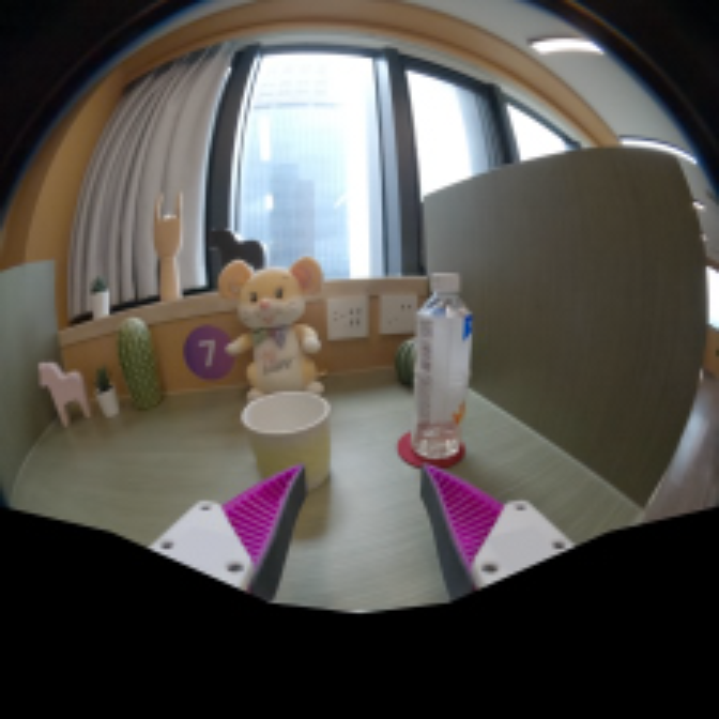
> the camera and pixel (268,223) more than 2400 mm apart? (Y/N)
N
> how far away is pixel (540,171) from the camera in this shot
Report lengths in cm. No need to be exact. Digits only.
24
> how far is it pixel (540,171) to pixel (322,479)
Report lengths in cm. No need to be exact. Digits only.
47
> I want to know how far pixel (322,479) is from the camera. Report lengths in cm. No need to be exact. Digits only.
29
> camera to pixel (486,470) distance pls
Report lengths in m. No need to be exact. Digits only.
0.29
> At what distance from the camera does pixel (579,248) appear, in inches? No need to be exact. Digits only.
9
